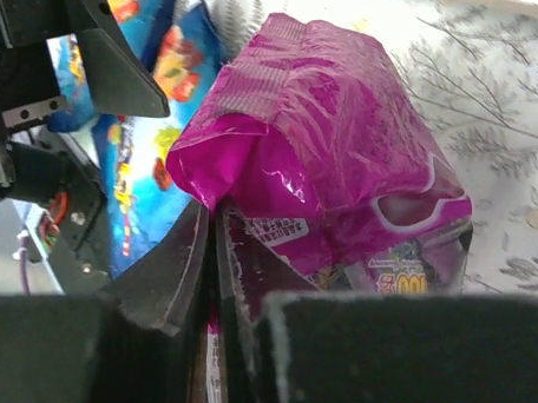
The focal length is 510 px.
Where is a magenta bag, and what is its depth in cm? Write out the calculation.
Position in the image: (306, 144)
Edges: (219, 77), (448, 224)
Apparent span = √((448 - 219)² + (224 - 77)²) = 272 px
Real span ≈ 7.7 cm
Distance = focal length · real span / apparent span = 510 · 7.7 / 272 = 14.4 cm
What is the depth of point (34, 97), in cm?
32.0
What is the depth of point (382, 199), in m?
0.136
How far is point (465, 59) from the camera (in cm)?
29.6
